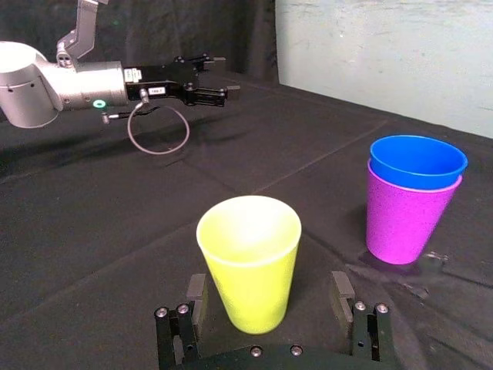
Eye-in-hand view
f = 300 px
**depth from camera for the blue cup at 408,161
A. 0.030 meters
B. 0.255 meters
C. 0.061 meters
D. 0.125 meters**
B. 0.255 meters

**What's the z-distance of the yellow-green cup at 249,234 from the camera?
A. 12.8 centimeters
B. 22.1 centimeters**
B. 22.1 centimeters

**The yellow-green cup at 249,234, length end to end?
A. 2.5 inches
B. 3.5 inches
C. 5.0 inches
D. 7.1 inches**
B. 3.5 inches

